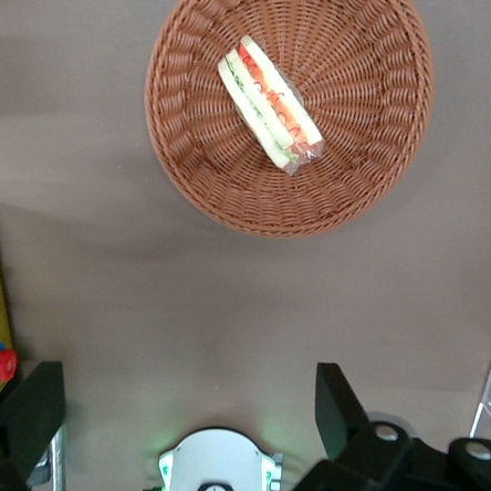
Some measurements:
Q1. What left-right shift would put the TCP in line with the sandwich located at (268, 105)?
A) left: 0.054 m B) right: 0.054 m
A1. B) right: 0.054 m

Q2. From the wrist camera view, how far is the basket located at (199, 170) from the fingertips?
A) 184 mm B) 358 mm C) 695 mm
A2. B) 358 mm

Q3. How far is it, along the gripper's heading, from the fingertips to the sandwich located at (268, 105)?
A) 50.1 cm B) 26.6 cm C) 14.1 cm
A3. B) 26.6 cm

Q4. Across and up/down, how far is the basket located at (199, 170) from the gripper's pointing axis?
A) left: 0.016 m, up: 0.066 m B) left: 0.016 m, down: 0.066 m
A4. A) left: 0.016 m, up: 0.066 m

